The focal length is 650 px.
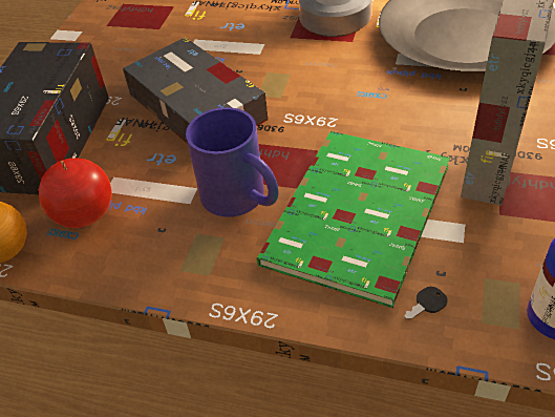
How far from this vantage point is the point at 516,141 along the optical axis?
1.895 feet

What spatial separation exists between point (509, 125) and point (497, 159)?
0.130 ft

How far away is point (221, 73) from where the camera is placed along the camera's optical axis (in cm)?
75.5

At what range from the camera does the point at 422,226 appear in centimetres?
61.0

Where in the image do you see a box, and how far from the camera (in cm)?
(31,116), 65.9 cm

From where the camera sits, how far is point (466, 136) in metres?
0.709

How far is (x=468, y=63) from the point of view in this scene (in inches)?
31.04

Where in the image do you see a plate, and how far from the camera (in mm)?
(449, 21), 855 mm

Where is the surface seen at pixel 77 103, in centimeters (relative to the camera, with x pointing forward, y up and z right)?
(72.2, 11.8, -22.6)

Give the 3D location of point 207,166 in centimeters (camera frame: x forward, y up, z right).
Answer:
(60.6, 3.9, -6.6)

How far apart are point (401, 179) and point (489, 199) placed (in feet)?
0.280

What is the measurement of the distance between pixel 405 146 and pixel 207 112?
0.220 m

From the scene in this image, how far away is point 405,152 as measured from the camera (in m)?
0.680

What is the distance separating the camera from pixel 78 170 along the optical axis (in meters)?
0.621

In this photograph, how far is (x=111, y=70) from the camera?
33.39 inches
